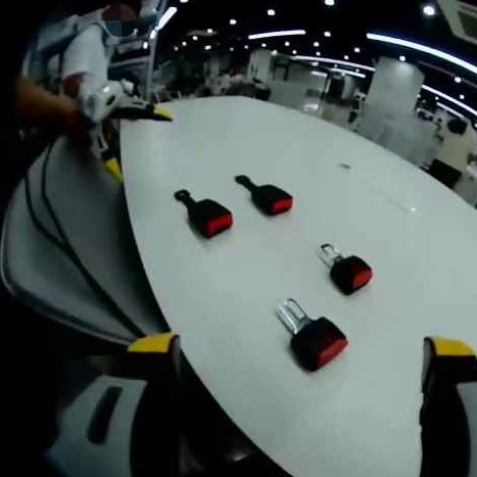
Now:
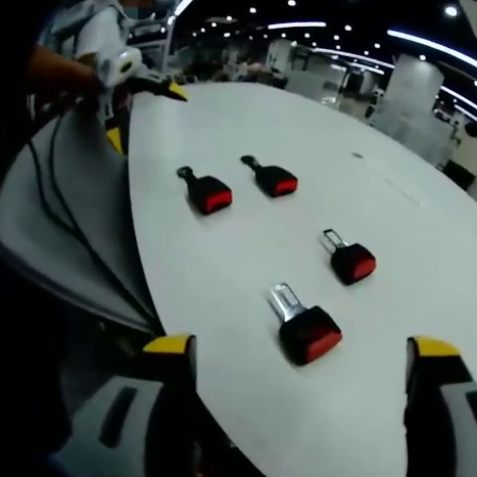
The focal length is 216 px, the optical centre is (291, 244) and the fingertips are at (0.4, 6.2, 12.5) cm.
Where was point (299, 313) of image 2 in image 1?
[307, 324]
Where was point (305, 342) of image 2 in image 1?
[316, 351]
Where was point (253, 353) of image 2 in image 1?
[267, 365]
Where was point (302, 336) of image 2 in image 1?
[313, 346]
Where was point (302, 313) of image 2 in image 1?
[310, 324]
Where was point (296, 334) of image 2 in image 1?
[308, 344]
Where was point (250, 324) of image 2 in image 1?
[262, 338]
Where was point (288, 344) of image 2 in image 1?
[300, 354]
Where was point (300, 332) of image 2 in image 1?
[311, 342]
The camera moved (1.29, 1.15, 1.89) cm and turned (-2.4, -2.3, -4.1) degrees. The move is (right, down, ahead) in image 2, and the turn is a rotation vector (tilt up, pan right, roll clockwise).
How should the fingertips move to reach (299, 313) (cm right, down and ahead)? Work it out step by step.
In image 1: (307, 324)
Lens distortion: small
Without the rotation = (307, 324) rotated by (2.4, 2.3, 4.1) degrees = (310, 315)
Disparity in x = 310 - 299 = 11 px
Pixels from centre = 310 - 291 = 19 px
Depth = (focal length * move right - pixels from centre * move ahead) / disparity = (216 * 1.29 - 19 * 1.89) / 11 = (278.64 - 35.91) / 11 = 242.73 / 11 = 22.1 cm
Right of the camera ~ 0.9 cm
Down from the camera ~ 7.2 cm
From the fingertips = (right, down, depth) - fingertips = (0.9, 7.2, 22.1) - (0.4, 6.2, 12.5) = (0.5, 1.0, 9.6) cm
Between the fingers? no
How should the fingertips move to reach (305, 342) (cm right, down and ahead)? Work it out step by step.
In image 1: (316, 351)
Lens distortion: large, but it mostly cancels out here
Without the rotation = (316, 351) rotated by (2.4, 2.3, 4.1) degrees = (317, 342)
Disparity in x = 317 - 305 = 12 px
Pixels from centre = 317 - 291 = 26 px
Depth = (focal length * move right - pixels from centre * move ahead) / disparity = (216 * 1.29 - 26 * 1.89) / 12 = (278.64 - 49.14) / 12 = 229.5 / 12 = 19.1 cm
Right of the camera ~ 1.4 cm
Down from the camera ~ 9.4 cm
From the fingertips = (right, down, depth) - fingertips = (1.4, 9.4, 19.1) - (0.4, 6.2, 12.5) = (1.0, 3.2, 6.6) cm
Between the fingers? no
